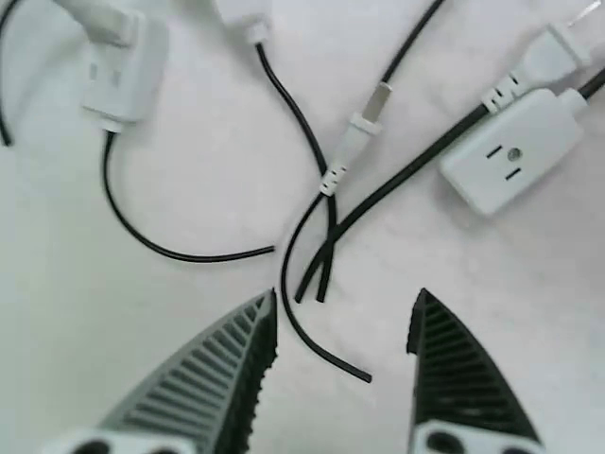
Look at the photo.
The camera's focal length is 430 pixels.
Prompt: point (507, 220) further than 8 centimeters from cam
Reply YES or NO.
Response: YES

Prompt: Which one is farther, camera-wise: point (166, 406) or point (26, 106)?
Response: point (26, 106)

Prompt: the depth at point (190, 323)? In cm, please. Leave out the unit.
Response: 23.9

Prompt: Is distance camera to point (484, 294) smaller than 36 centimeters? Reply YES or NO.
Response: YES

Prompt: What's the depth to point (69, 96)? In cm, please. Leave out the unit.
Response: 22.0

Prompt: From where this photo was taken, how far away is point (244, 357)? In cm, please. Leave out the unit.
Response: 9.9

